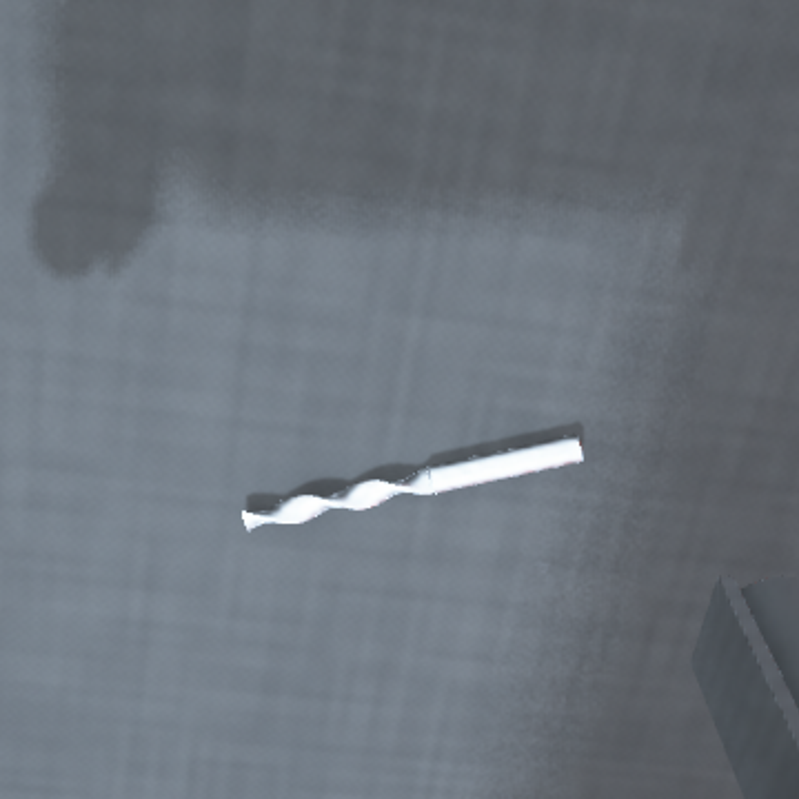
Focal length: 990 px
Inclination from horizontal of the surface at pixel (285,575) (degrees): 0
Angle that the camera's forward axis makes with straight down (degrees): 21
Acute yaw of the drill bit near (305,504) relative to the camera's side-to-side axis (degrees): 11
